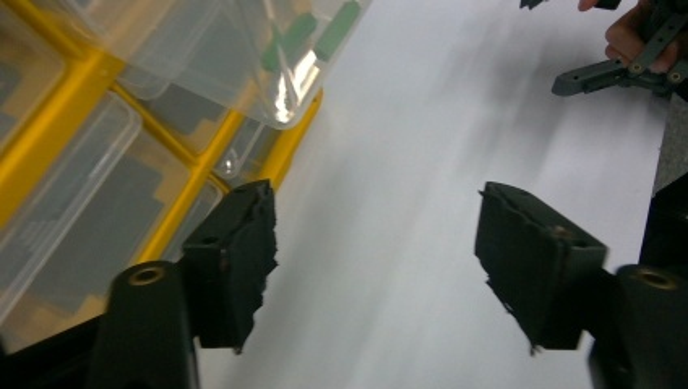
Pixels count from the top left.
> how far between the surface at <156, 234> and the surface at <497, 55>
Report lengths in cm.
Just about 36.7 cm.
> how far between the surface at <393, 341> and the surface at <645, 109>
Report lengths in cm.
Just about 34.1 cm.
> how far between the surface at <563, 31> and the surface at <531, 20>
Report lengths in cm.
Just about 3.7 cm.
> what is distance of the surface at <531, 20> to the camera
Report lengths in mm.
Roughly 390 mm.
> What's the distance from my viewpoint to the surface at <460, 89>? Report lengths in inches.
Close to 14.3 in.
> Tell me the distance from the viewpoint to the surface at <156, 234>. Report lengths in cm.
I'd estimate 20.3 cm.
